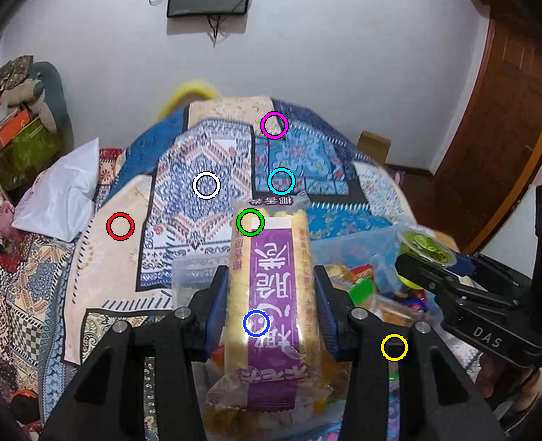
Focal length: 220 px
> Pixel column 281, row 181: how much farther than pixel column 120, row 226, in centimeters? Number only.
12.6
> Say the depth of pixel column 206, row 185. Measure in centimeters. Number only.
35.2
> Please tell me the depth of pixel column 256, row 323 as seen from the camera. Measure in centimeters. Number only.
9.2
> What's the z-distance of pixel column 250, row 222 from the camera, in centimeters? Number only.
12.8
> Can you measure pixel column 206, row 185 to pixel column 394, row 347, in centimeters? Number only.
34.4
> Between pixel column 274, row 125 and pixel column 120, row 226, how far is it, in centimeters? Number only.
36.0
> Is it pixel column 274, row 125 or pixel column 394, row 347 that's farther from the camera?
pixel column 274, row 125
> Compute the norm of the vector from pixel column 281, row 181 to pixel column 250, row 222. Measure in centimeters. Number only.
27.6
